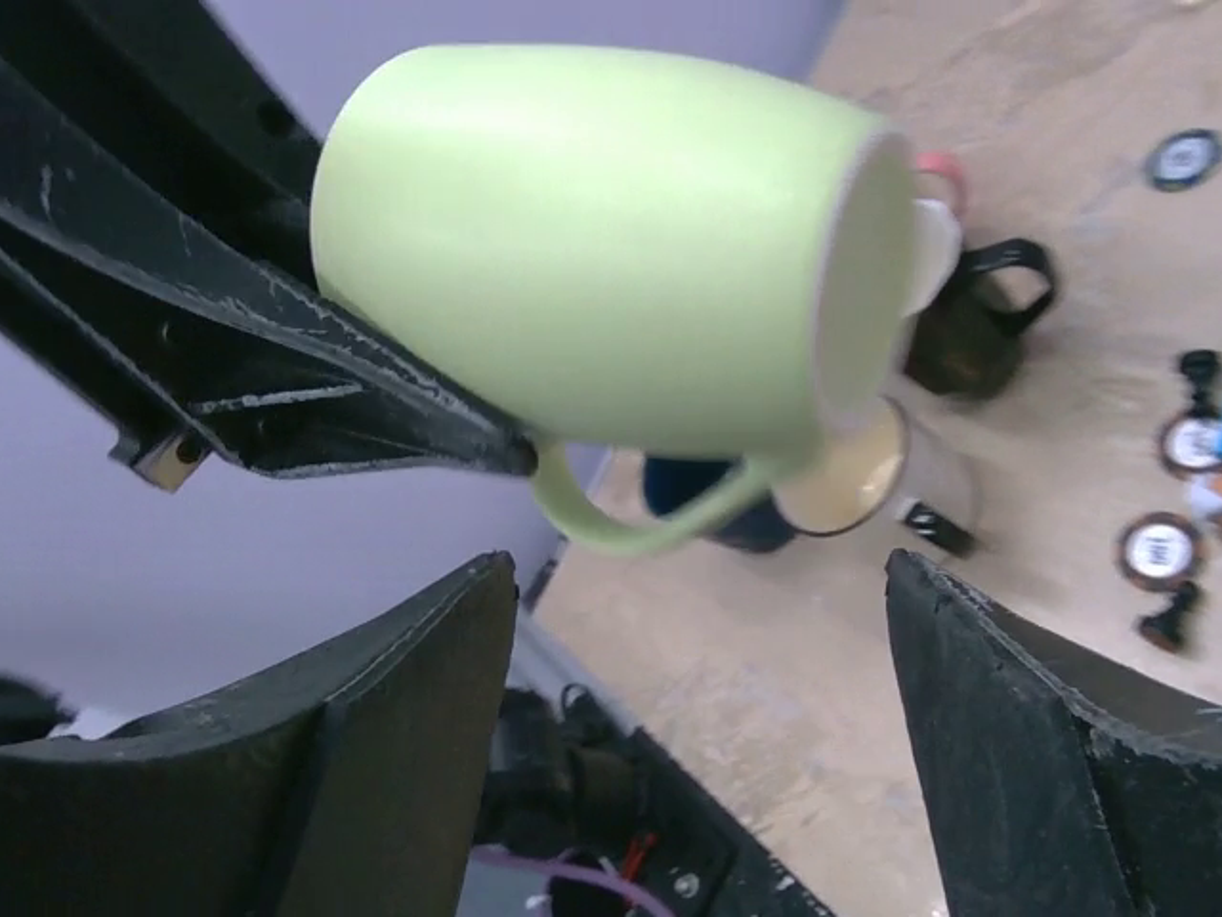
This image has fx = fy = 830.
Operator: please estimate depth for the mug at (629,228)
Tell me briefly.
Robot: Looks like 5.3 in.
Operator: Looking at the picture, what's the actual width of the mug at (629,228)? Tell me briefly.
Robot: Looks like 4.1 in.
